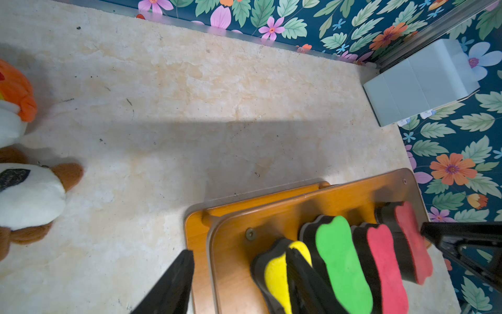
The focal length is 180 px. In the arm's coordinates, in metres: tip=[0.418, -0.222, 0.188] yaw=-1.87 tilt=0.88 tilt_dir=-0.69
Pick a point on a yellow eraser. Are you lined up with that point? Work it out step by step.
Yellow eraser: pixel (273, 275)
Where the gripper would land if lowered vertically: (226, 250)
Offset right in the image ≈ 0.025 m
Offset up in the image ≈ -0.012 m
Image right, in the arm's axes = (cos(yaw), sin(yaw)) = (cos(-1.87), sin(-1.87)) = (-0.295, -0.956)
Image up, in the arm's axes = (-sin(yaw), cos(yaw)) = (0.956, -0.295)
Move = offset right · image right + offset up · image up = 0.025 · (-0.295, -0.956) + (-0.012) · (0.956, -0.295) = (-0.019, -0.020) m
New position = tip + move = (0.418, -0.222) + (-0.019, -0.020) = (0.399, -0.242) m
Length of the move = √((-0.019)² + (-0.020)²) = 0.028 m
Lined up (within 0.02 m)? 0.028 ≥ 0.02, so no
